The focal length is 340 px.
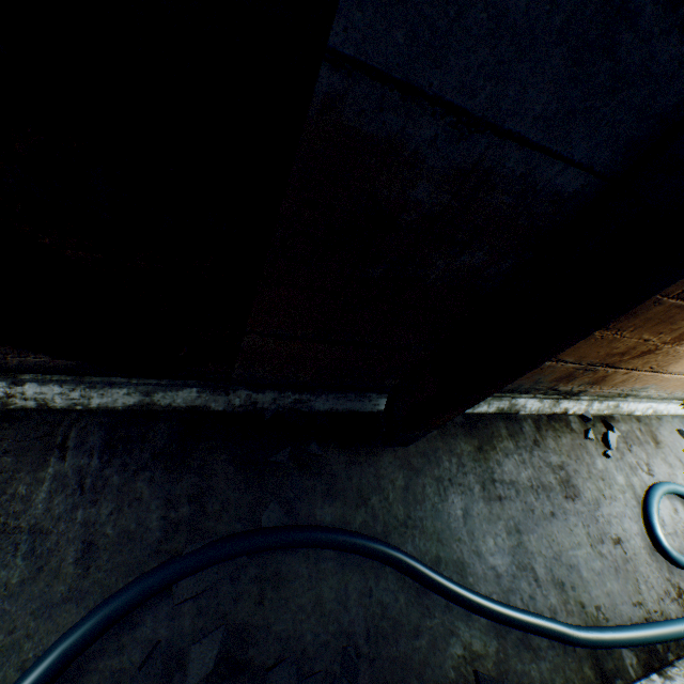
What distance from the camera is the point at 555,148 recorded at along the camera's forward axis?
0.92 m

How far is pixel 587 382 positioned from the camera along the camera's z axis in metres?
2.55

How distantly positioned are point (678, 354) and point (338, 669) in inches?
111

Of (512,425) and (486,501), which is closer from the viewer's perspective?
(486,501)

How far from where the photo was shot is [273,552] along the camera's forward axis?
5.08ft

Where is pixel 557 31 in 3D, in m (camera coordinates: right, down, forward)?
(0.44, -0.64, 0.70)

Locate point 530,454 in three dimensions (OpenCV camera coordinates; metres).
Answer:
(1.37, 0.82, 2.48)

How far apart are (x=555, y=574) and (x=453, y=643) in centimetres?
84

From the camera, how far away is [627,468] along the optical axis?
2.81 metres

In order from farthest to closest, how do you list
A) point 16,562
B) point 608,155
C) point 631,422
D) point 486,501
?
point 631,422, point 486,501, point 16,562, point 608,155

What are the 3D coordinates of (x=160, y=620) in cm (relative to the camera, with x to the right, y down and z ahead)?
(-68, 105, 129)

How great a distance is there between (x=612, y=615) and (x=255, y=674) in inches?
82.1

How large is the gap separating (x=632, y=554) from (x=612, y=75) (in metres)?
2.91

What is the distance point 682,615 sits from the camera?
2.21 meters

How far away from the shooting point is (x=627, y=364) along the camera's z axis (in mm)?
2381

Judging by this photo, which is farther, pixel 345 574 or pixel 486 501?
pixel 486 501

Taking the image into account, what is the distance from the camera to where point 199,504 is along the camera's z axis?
5.05 feet

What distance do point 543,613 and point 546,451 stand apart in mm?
1057

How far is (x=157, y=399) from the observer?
1644mm

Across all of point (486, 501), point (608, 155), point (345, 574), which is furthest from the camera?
point (486, 501)

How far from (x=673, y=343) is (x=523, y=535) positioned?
1553 millimetres

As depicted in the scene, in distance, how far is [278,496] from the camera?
1.68 m

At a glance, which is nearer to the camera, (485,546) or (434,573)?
(434,573)
